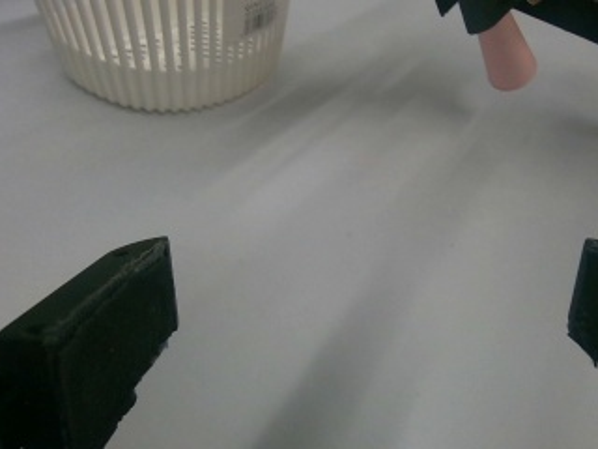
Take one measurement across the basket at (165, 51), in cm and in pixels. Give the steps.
True size ~ 13.1 cm
Edge pixels: (58, 56), (279, 56)
Apparent size = 279 - 58 = 221 px
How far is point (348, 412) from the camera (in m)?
0.162
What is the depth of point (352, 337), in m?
0.183
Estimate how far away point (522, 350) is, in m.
0.198
